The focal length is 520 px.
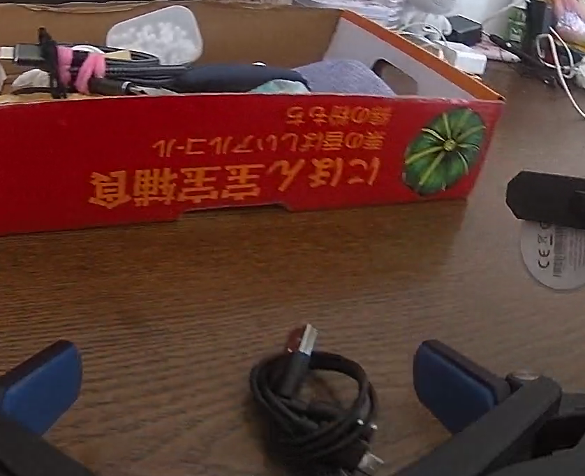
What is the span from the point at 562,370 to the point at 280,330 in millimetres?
136

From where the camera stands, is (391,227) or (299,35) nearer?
(391,227)

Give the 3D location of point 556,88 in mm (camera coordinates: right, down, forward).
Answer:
(388, -211, 669)

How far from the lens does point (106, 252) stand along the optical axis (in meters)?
0.235

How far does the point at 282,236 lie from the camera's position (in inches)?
10.58

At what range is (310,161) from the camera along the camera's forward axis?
0.269 m

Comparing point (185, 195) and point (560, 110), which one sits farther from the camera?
point (560, 110)

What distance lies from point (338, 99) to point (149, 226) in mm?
114

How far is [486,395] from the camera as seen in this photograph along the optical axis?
0.101 m

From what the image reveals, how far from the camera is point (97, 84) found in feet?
0.770

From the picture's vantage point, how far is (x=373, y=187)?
0.297 meters

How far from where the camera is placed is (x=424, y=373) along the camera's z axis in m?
0.133

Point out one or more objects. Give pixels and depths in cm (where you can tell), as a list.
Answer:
- open red cardboard box (182, 177): 24.6 cm
- coiled black USB cable (310, 407)
- disc (566, 260): 18.7 cm

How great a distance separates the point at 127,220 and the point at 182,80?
9.2cm

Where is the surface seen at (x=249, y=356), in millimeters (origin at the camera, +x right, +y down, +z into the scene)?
(-16, 46, 201)

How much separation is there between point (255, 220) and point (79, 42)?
0.810 ft

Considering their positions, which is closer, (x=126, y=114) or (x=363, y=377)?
(x=363, y=377)

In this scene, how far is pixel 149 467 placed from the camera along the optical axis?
15.3 cm
